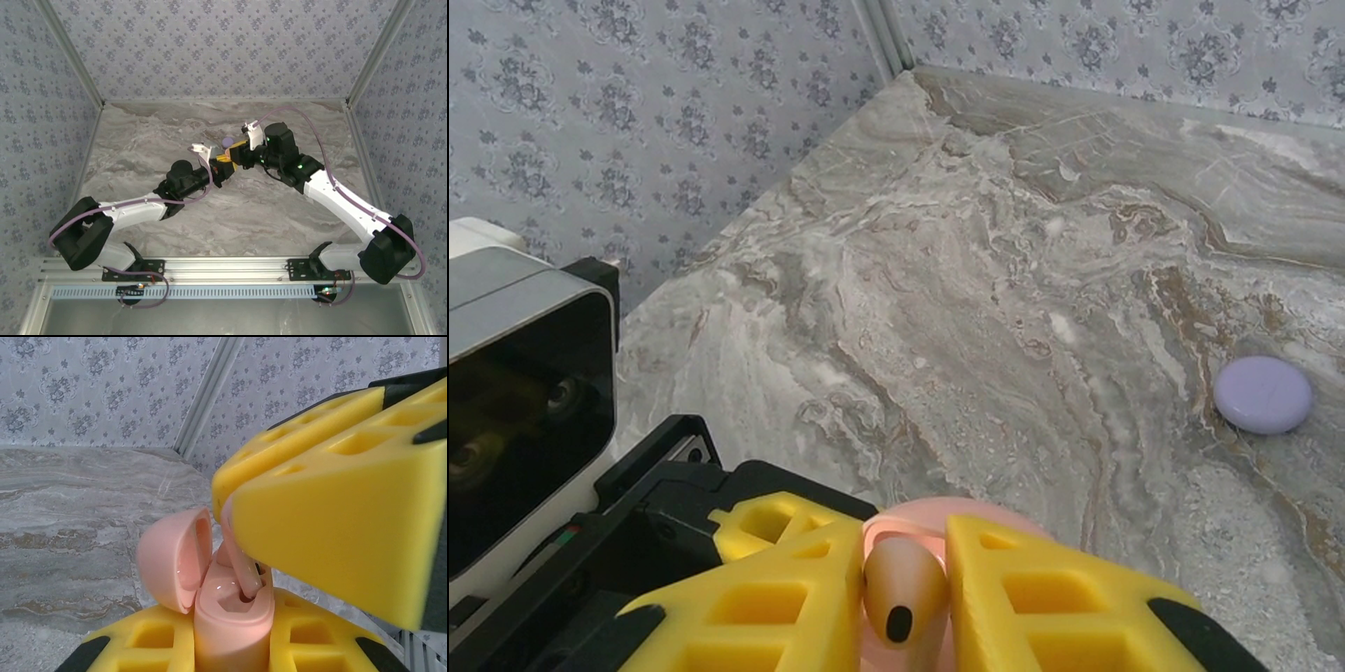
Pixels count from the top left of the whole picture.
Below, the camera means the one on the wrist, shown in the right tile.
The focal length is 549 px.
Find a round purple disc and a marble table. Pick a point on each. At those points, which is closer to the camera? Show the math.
Round purple disc: at (1263, 392), depth: about 31.8 cm
Marble table: at (1009, 252), depth: about 47.7 cm
Comparison: 31.8 < 47.7
Answer: round purple disc
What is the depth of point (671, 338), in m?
0.574
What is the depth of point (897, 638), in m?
0.078
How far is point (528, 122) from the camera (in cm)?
53.4
